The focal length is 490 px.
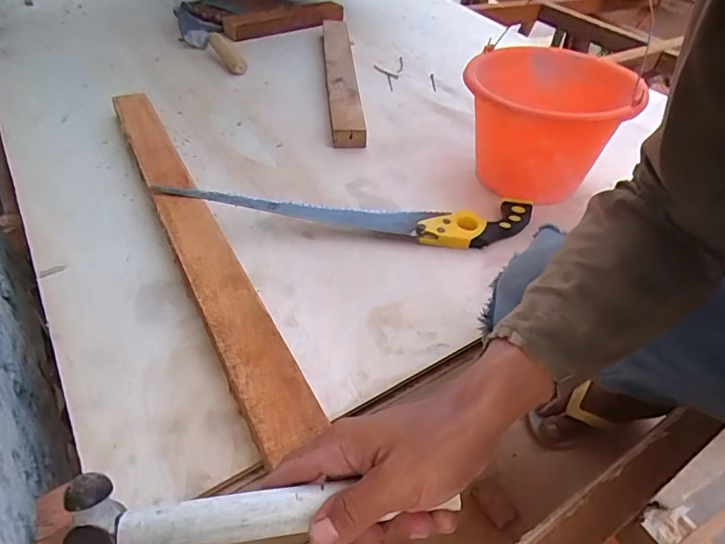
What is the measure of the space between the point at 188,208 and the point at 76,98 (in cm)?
42.5

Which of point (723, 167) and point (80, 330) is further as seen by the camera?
point (80, 330)

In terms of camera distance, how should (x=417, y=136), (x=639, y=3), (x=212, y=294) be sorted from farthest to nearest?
(x=639, y=3) → (x=417, y=136) → (x=212, y=294)

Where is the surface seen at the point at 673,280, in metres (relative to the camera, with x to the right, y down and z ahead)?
(0.207, 0.006, 0.319)

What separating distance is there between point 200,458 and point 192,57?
34.38 inches

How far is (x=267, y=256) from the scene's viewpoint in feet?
2.00

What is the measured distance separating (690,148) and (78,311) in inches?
22.48

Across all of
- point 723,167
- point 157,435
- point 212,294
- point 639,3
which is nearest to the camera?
point 723,167

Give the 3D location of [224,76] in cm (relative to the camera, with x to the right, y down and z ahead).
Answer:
(-26.8, -38.0, 94.8)

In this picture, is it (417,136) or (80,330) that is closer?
(80,330)

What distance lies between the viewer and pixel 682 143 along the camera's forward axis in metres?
0.26

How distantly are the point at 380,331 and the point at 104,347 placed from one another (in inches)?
11.26

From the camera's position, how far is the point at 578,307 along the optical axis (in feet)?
1.04

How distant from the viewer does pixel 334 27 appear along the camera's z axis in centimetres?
122.8

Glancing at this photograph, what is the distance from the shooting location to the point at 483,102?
2.033 feet

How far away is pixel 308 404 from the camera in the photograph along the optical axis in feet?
1.37

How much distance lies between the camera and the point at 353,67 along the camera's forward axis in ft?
3.42

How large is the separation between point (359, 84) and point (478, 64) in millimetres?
313

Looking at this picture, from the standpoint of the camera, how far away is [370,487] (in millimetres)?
264

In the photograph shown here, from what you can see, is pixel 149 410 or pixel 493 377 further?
pixel 149 410

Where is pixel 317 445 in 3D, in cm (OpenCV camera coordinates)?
(-2.7, 10.4, 29.2)

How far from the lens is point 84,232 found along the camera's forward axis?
0.64m

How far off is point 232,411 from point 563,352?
30.4cm
